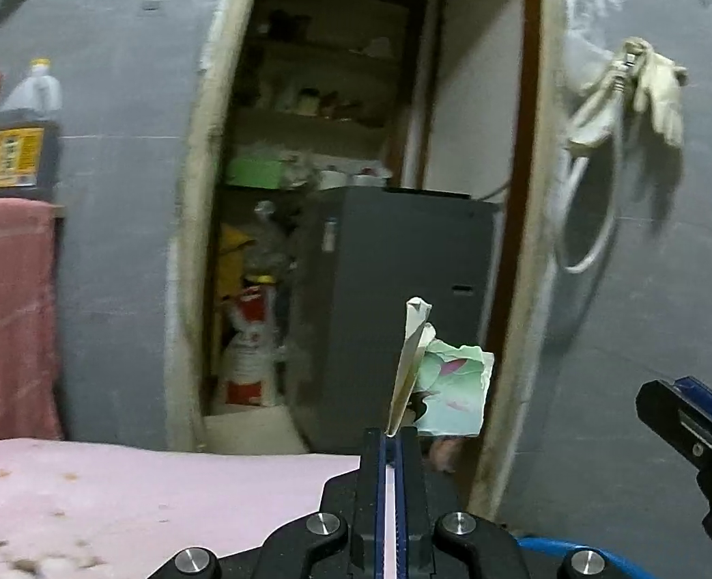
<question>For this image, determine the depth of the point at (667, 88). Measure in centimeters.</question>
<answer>55.7</answer>
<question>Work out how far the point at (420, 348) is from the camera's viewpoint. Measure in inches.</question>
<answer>5.4</answer>
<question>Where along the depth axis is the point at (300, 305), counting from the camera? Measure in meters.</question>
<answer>1.443</answer>
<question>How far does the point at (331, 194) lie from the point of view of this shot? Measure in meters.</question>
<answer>1.188</answer>
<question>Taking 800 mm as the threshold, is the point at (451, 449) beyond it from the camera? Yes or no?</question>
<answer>Yes</answer>
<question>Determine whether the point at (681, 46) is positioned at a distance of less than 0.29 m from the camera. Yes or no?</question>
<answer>No</answer>
